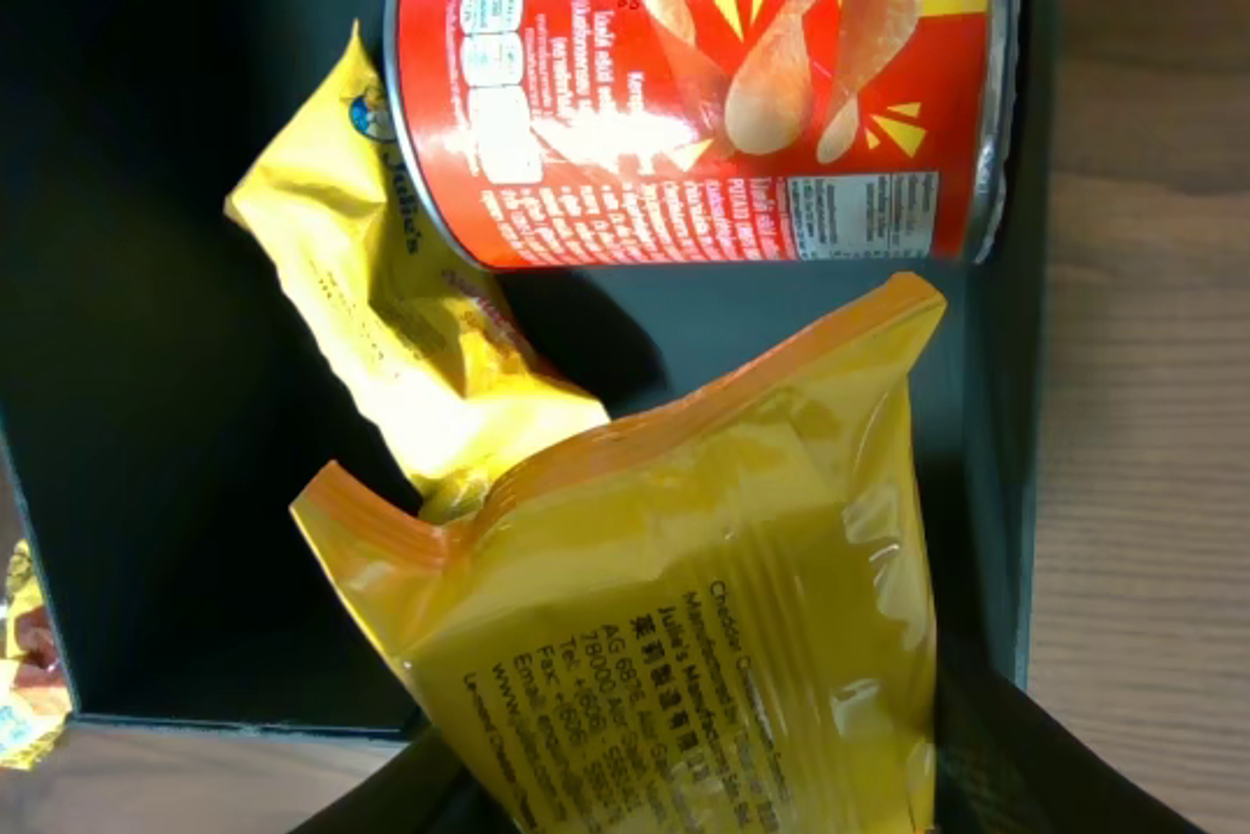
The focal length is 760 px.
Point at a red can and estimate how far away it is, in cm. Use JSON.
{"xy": [642, 131], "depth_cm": 12.3}
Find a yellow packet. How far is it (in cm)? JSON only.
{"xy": [654, 630], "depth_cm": 6.7}
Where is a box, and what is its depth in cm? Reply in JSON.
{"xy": [173, 405], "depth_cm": 18.1}
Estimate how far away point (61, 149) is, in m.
0.15
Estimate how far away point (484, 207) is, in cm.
13.5
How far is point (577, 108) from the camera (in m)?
0.12
